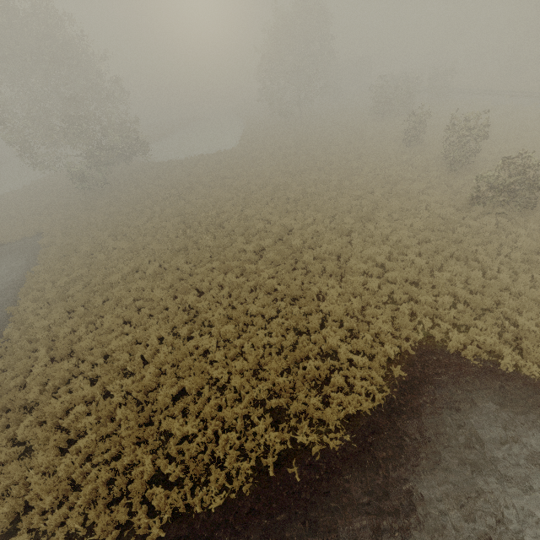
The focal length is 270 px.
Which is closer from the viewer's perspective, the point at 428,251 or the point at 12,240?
the point at 428,251

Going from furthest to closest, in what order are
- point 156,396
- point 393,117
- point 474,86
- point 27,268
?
point 474,86
point 393,117
point 27,268
point 156,396

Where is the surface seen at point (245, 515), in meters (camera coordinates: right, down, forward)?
(-0.66, 6.52, 7.16)

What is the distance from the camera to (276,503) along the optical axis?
724 cm

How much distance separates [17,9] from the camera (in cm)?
2195

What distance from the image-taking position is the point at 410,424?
811 centimetres

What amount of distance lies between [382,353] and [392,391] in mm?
1278

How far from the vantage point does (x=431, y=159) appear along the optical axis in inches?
881

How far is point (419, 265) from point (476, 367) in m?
5.16

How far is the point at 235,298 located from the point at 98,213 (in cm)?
2078

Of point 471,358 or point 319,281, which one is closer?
point 471,358

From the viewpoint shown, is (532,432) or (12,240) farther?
(12,240)

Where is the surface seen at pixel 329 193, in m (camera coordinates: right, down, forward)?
(4.51, -5.78, 20.45)

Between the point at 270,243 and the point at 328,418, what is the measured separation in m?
10.5

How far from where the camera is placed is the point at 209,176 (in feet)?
94.4

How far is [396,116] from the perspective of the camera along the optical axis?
113 feet

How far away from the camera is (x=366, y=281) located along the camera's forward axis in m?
12.8

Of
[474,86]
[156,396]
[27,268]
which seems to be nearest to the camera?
[156,396]

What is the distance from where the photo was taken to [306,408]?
8.66 meters

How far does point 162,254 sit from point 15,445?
1131cm

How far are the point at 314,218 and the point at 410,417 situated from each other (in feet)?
42.0
